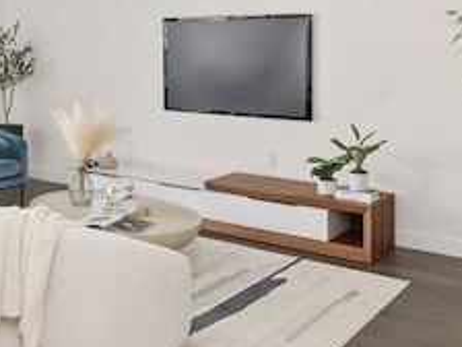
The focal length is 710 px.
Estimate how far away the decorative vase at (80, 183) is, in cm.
434.4
